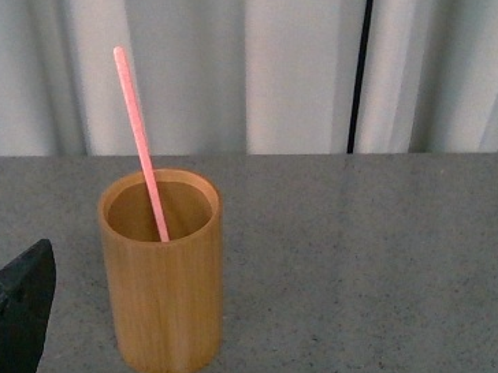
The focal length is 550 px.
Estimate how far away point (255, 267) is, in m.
0.485
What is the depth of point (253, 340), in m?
0.416
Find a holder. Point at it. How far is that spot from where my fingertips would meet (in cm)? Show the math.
Where the fingertips would meet: pixel (267, 256), depth: about 10.0 cm
Holder: pixel (162, 275), depth: about 33.4 cm
Ahead = object depth - fingertip depth = 33.4 - 10.0 = 23.4 cm
Right of the fingertips: about -4.6 cm
Down from the fingertips: about 6.4 cm
Total distance = sqrt(ahead^2 + right^2 + down^2) = sqrt(23.4^2 + (-4.6)^2 + 6.4^2) = 24.7 cm
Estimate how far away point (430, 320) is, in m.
0.431
